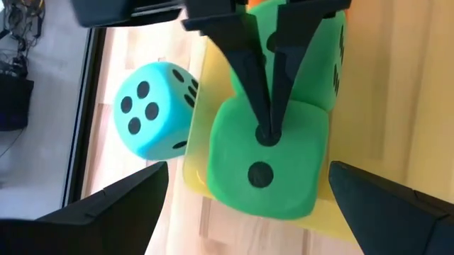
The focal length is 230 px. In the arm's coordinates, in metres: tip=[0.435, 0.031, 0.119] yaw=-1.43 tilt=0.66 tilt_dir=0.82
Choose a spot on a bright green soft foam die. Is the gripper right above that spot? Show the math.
Bright green soft foam die: pixel (262, 177)
Going straight down, the gripper lands at: (273, 168)
Offset right in the image ≈ -0.007 m
Offset up in the image ≈ -0.005 m
Image right, in the arm's axes = (cos(yaw), sin(yaw)) = (cos(-1.43), sin(-1.43)) = (0.140, -0.990)
Image up, in the arm's axes = (-sin(yaw), cos(yaw)) = (0.990, 0.140)
Move = offset right × image right + offset up × image up = -0.007 × (0.140, -0.990) + (-0.005) × (0.990, 0.140) = (-0.006, 0.006) m
New position = tip + move = (0.435, 0.031) + (-0.006, 0.006) = (0.429, 0.037) m
Length of the move = √((-0.006)² + 0.006²) = 0.008 m
Lined up (within 0.02 m)? 0.008 < 0.02, so yes
